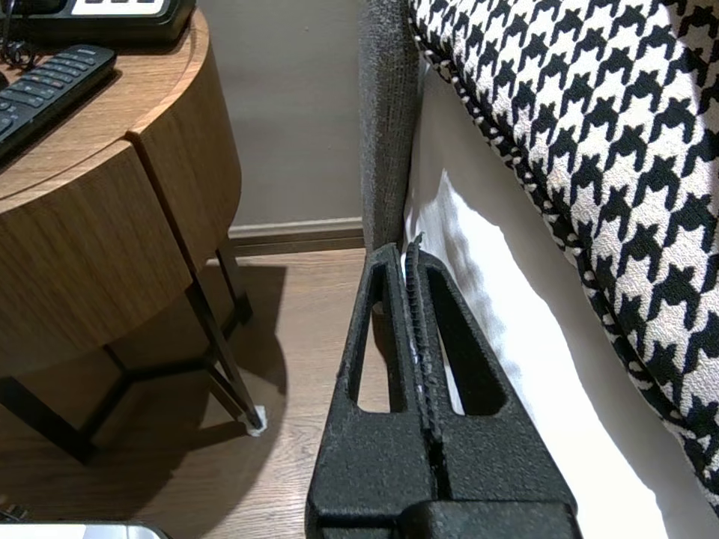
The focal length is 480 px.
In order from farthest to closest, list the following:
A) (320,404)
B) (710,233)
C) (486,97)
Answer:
(320,404), (486,97), (710,233)

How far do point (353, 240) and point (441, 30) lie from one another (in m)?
0.758

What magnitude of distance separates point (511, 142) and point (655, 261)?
110mm

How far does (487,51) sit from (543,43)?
0.040 metres

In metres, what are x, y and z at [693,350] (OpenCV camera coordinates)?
(0.117, 0.029, 0.170)

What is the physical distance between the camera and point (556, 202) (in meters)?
0.233

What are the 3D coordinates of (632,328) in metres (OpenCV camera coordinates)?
(0.106, 0.023, 0.189)

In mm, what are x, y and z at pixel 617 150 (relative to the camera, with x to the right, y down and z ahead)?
(110, -51, 207)

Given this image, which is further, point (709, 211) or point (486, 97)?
point (486, 97)

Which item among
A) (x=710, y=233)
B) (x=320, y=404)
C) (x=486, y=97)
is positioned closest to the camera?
(x=710, y=233)

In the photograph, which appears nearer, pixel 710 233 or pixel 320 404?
pixel 710 233

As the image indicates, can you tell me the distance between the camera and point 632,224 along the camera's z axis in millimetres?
196

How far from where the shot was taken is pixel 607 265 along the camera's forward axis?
20.1 cm

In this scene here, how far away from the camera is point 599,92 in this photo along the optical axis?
8.63 inches

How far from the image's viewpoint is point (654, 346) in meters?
0.181

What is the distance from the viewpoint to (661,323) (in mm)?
180

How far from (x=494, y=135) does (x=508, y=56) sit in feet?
0.140

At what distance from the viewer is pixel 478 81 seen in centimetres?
28.3

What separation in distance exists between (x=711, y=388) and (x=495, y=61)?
19.9cm

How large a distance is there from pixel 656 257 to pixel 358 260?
858 millimetres

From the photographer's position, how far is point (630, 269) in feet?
0.634

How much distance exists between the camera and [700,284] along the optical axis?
0.172m

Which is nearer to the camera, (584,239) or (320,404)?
(584,239)
